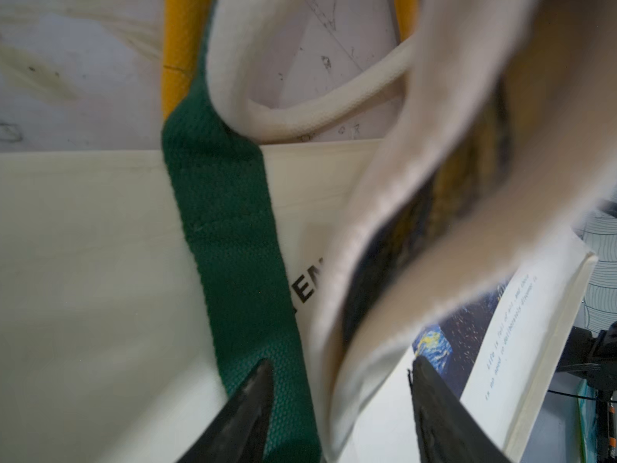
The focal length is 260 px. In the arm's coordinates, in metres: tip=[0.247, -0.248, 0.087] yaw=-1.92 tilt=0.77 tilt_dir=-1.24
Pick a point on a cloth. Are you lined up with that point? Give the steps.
Cloth: at (213, 159)
Where the gripper would land if lowered vertically: (294, 334)
Error right in the image ≈ -0.035 m
Error up in the image ≈ 0.075 m
Image right, in the arm's axes = (cos(yaw), sin(yaw)) = (cos(-1.92), sin(-1.92)) = (-0.342, -0.940)
Image up, in the arm's axes = (-sin(yaw), cos(yaw)) = (0.940, -0.342)
Move = error right · image right + error up · image up = -0.035 · (-0.342, -0.940) + 0.075 · (0.940, -0.342) = (0.082, 0.007) m
Goal = tip + move = (0.247, -0.248) + (0.082, 0.007) = (0.329, -0.241) m
Distance to move = √(0.082² + 0.007²) = 0.082 m
Lined up (within 0.02 m)? 0.082 ≥ 0.02, so no
